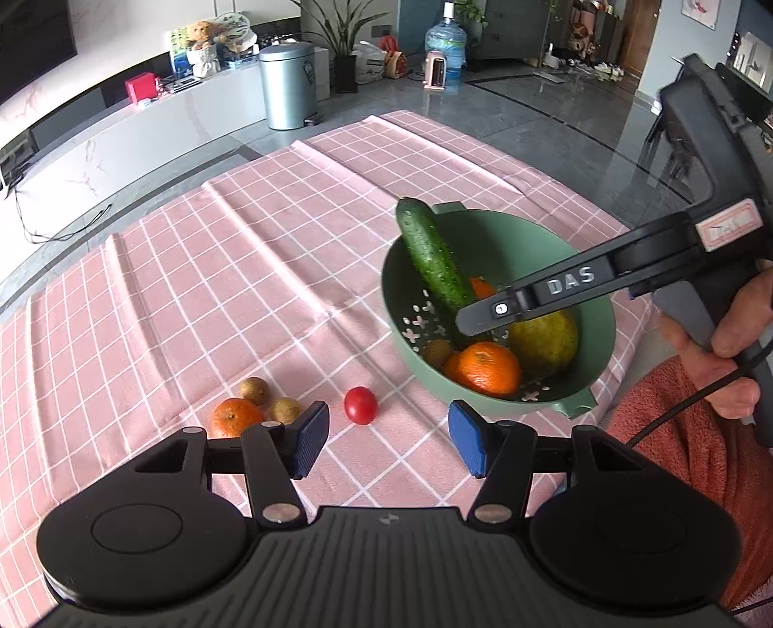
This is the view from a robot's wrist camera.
estimated depth of the lemon at (546,343)	27.1 centimetres.
width across the red tomato at (361,404)	2.6 centimetres.
farthest of the cucumber at (428,249) and the grey bin at (285,64)	The grey bin.
the green bowl at (500,247) z-depth	34.4 centimetres.
the red tomato at (361,404) camera range	27.1 centimetres.
